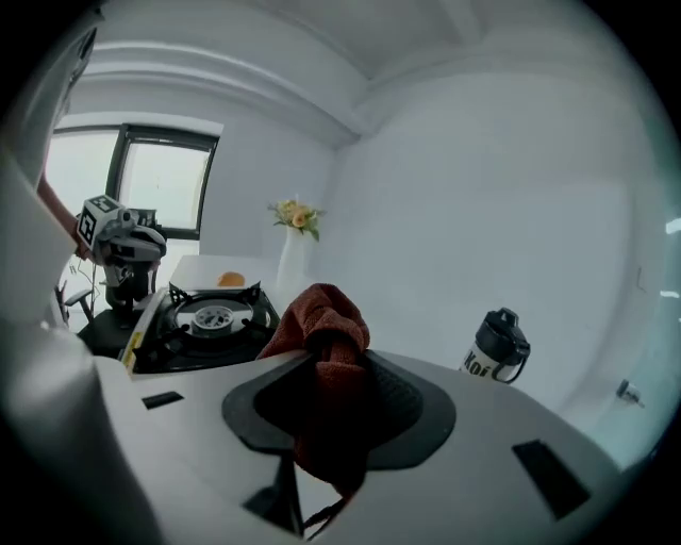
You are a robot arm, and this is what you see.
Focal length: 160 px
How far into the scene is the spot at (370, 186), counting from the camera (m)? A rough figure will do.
approximately 1.11 metres
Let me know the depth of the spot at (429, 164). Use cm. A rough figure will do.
approximately 79 centimetres
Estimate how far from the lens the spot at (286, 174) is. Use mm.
approximately 1253 millimetres
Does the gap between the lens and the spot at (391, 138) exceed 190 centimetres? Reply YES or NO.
NO
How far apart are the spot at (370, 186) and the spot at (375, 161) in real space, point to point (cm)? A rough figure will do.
approximately 22 centimetres
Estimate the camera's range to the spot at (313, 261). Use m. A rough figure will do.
approximately 1.60 metres
